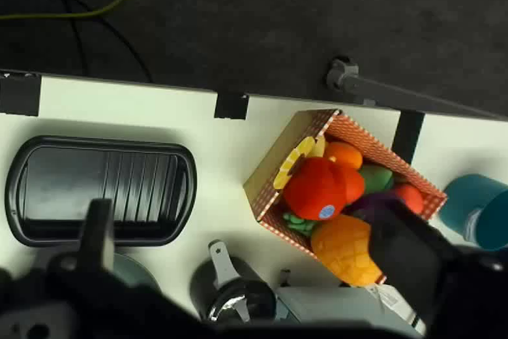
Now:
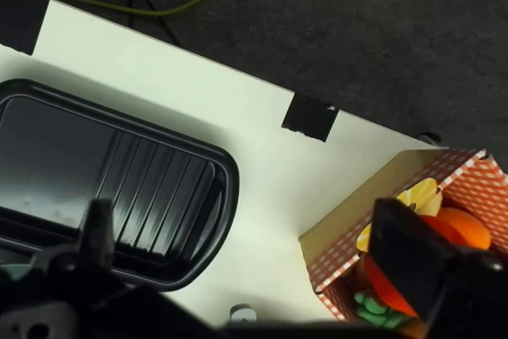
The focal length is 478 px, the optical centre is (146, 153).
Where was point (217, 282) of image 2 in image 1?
[195, 229]
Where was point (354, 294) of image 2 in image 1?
[283, 214]
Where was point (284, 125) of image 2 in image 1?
[215, 116]
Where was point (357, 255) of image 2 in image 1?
[277, 192]
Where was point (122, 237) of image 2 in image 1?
[126, 217]
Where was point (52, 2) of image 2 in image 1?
[43, 78]
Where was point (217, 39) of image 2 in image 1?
[150, 21]
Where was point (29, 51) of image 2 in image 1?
[35, 114]
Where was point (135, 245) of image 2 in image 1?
[136, 220]
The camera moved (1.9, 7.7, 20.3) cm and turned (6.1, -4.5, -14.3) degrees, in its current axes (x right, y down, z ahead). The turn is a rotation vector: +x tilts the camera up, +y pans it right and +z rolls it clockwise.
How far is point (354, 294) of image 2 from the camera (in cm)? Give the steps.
In image 1: (283, 214)
Lens distortion: small
With the camera's turn undone = (283, 214) rotated by (-6.1, 4.5, 14.3) degrees = (301, 307)
Shift in x = 301 − 354 = -53 px
Pixels from centre = 301 − 146 = 155 px
Depth = (focal length × move right − pixels from centre × move ahead) / shift = (478 × 1.9 − 155 × 20.3) / (-53) = (908.2 − 3146.5) / (-53) = -2238.3 / (-53) = 42.2 cm
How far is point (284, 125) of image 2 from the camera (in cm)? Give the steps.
In image 1: (215, 116)
Lens distortion: small
With the camera's turn undone = (215, 116) rotated by (-6.1, 4.5, 14.3) degrees = (254, 189)
Shift in y = 189 − 125 = 64 px
Pixels from centre = 189 − 153 = 36 px
Depth = (focal length × move down − pixels from centre × move ahead) / shift = (478 × 7.7 − 36 × 20.3) / 64 = (3680.6 − 730.8) / 64 = 2949.8 / 64 = 46.1 cm
